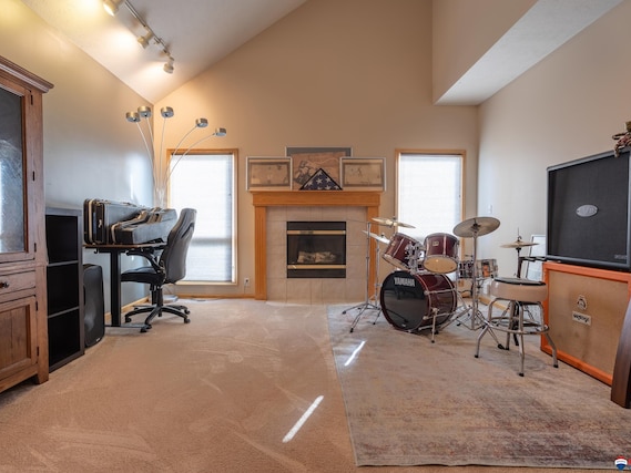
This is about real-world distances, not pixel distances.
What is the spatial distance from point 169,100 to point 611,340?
507 cm

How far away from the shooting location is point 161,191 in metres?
4.45

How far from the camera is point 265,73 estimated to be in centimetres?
448

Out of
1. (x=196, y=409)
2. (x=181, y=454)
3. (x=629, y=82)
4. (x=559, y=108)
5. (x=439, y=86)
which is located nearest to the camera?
(x=181, y=454)

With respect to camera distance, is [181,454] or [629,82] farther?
[629,82]

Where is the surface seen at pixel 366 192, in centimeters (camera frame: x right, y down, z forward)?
(65, -56, 435)

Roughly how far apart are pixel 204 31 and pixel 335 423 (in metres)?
4.00

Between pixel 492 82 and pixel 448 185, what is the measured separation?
134cm

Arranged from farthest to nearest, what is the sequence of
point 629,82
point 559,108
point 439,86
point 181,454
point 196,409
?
point 439,86, point 559,108, point 629,82, point 196,409, point 181,454

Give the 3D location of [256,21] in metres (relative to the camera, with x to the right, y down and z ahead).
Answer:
(-0.72, -2.62, 4.16)

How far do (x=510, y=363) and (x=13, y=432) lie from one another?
284 centimetres

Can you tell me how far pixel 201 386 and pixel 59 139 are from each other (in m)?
2.39

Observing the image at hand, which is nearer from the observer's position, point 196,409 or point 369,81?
point 196,409

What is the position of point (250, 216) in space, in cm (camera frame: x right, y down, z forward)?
(-87, -26, 454)

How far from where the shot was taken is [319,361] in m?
2.39

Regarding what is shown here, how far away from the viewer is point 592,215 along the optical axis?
2179 mm

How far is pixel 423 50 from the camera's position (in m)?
4.46

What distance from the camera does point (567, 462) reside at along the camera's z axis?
136cm

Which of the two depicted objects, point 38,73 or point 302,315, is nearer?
point 38,73

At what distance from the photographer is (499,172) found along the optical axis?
13.3 feet

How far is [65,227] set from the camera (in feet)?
8.13

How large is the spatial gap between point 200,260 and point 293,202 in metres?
1.50

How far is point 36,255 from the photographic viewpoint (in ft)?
6.52
